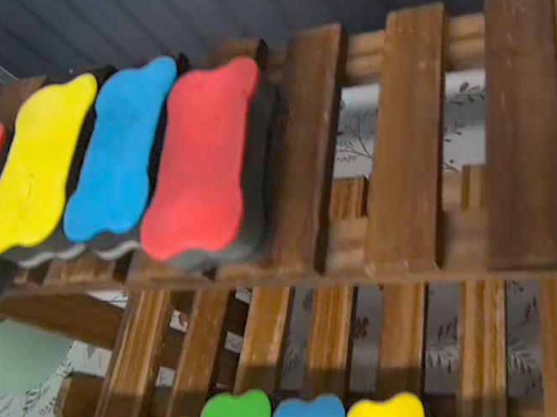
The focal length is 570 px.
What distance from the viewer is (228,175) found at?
19.8 centimetres

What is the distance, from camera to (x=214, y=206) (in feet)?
0.640

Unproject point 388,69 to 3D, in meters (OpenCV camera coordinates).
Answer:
(0.042, -0.050, 0.211)

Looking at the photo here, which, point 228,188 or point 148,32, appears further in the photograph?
point 148,32

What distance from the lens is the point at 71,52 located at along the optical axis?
0.724 meters

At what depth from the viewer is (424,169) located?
0.188 metres

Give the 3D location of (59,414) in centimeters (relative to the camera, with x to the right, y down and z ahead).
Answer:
(-11.3, 10.3, 36.2)

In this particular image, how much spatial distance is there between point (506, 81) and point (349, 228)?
74 mm

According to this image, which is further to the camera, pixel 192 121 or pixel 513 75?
pixel 192 121

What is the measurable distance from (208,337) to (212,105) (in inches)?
6.97

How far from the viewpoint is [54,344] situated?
596 millimetres

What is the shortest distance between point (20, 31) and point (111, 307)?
0.442 meters

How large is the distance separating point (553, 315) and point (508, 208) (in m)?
0.120

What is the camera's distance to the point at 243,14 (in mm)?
584

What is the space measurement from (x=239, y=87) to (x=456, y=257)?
0.097 m

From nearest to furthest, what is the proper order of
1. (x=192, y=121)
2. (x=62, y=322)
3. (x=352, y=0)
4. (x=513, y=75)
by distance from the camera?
1. (x=513, y=75)
2. (x=192, y=121)
3. (x=62, y=322)
4. (x=352, y=0)

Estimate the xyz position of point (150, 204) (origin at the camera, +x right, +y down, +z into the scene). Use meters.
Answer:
(-0.041, -0.002, 0.213)

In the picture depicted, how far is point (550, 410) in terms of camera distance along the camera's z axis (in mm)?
243

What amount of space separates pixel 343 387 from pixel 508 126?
17.3cm

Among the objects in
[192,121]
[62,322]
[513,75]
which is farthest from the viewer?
[62,322]

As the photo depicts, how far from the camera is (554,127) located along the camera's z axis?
17.0 cm

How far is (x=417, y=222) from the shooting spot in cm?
18.2
